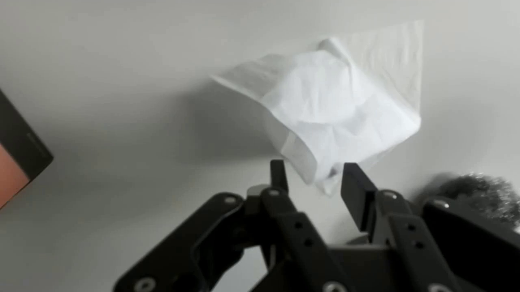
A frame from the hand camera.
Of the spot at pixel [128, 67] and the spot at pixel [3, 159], the spot at pixel [3, 159] is higher.
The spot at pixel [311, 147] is 93 mm above the work surface.
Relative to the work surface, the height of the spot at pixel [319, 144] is 91 mm.
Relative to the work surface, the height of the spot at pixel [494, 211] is 57 mm.
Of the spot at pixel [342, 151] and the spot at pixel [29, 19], the spot at pixel [29, 19] is lower.
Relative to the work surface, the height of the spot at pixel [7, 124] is 19 mm.
